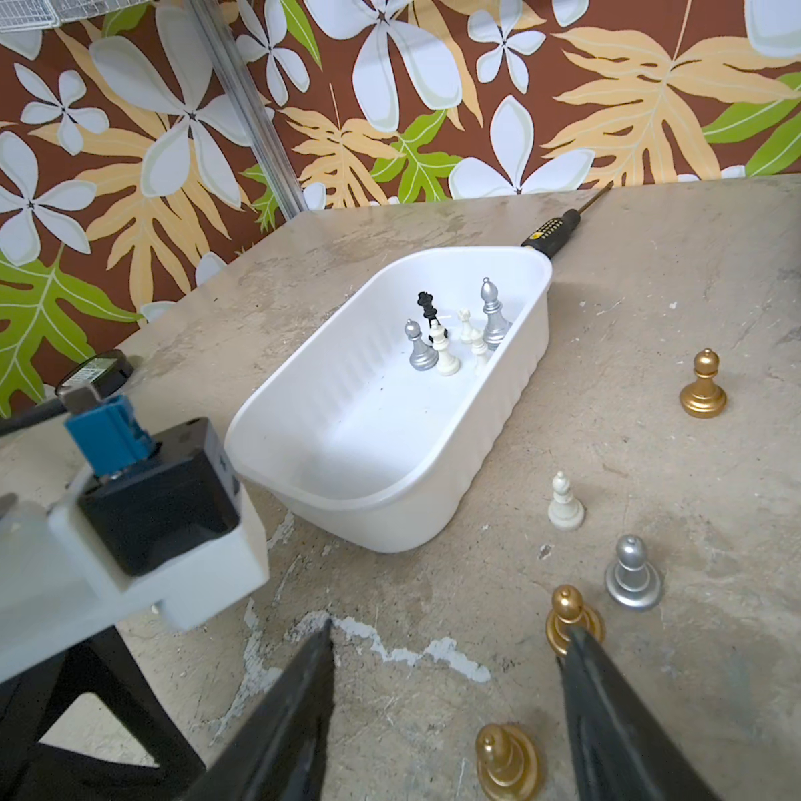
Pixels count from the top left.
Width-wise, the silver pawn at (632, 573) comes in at 1.0in.
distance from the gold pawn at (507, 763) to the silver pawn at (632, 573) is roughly 3.5in
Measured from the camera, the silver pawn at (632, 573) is 8.1in away.
